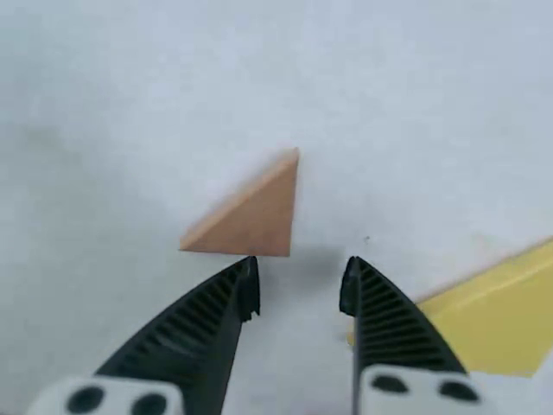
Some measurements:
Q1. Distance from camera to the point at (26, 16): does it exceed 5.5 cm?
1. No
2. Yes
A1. 2. Yes

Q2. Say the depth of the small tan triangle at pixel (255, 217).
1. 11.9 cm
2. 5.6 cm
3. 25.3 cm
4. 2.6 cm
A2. 1. 11.9 cm

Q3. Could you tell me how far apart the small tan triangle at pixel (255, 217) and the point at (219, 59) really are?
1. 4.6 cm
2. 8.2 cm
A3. 1. 4.6 cm

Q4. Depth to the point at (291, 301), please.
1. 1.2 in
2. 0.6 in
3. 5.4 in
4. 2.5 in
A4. 3. 5.4 in

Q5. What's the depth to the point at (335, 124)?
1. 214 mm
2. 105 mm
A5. 2. 105 mm

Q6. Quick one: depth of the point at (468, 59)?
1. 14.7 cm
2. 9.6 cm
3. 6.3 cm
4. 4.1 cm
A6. 2. 9.6 cm

